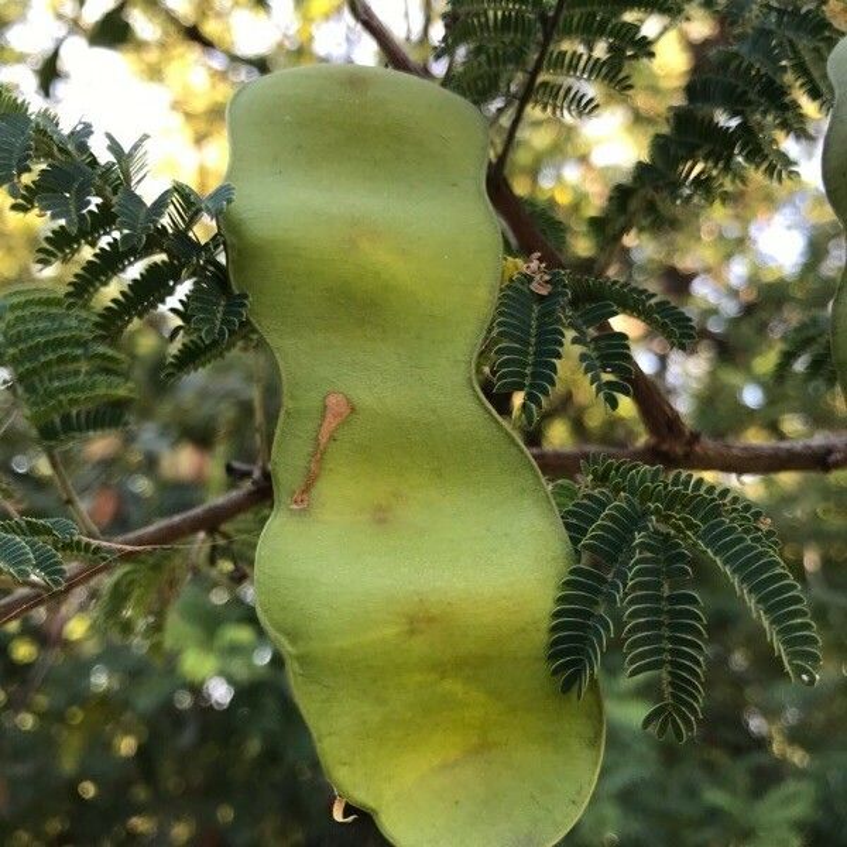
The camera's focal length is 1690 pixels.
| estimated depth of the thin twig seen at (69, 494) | 501 mm |
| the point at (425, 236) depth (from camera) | 418 mm |
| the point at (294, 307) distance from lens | 406 mm |
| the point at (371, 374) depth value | 397 mm |
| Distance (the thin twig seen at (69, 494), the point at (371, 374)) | 143 mm |
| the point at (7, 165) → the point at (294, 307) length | 78 mm |
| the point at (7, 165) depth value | 409 mm |
